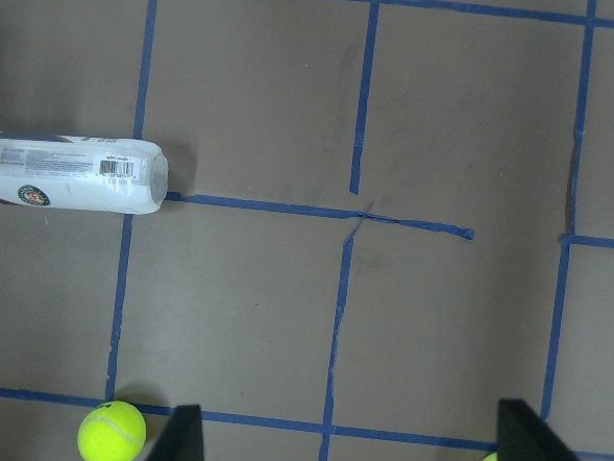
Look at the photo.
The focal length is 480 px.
<question>Estimate, in the real 3D scene, the distance from the spot at (253, 285) to the spot at (124, 393). Use centimetres. Round it. Use a full sentence.</question>
<answer>Going straight from the spot at (253, 285) to the spot at (124, 393) covers 19 centimeters.</answer>
<question>How long would a straight line from the spot at (403, 452) to the spot at (82, 293) be in centimetres? Round it. Use a full sentence.</question>
<answer>A straight line from the spot at (403, 452) to the spot at (82, 293) would be 40 centimeters long.</answer>
<question>Distance of the spot at (191, 2) from the lens in centimetres? Round it. Use a full sentence.</question>
<answer>The camera sees the spot at (191, 2) at a depth of 53 centimeters.</answer>
